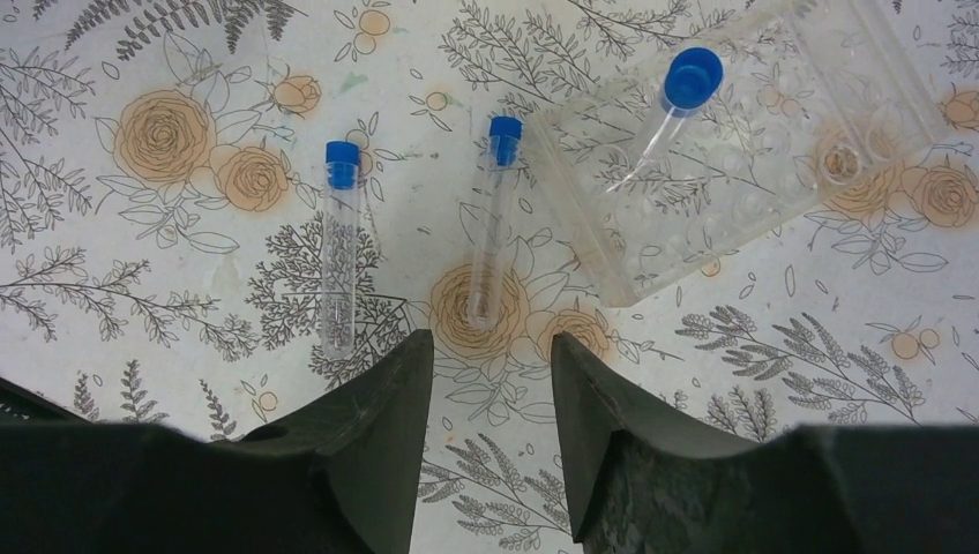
Prompt: If only the right half of the picture were kept, would the blue-capped tube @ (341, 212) be cropped out?
Response: yes

Prompt: After swapping the positions of the blue cap @ (695, 75) and the blue-capped tube in an editor, which side of the blue cap @ (695, 75) is the blue-capped tube on, right or left?
Response: right

Prompt: With image rows numbered from the top starting at zero, is the row number of the blue cap @ (695, 75) larger than that of the blue-capped tube?
Response: no

Prompt: Mirror this picture across its vertical midline: is the floral table cover @ (178, 100) now right or left of centre?
Response: right

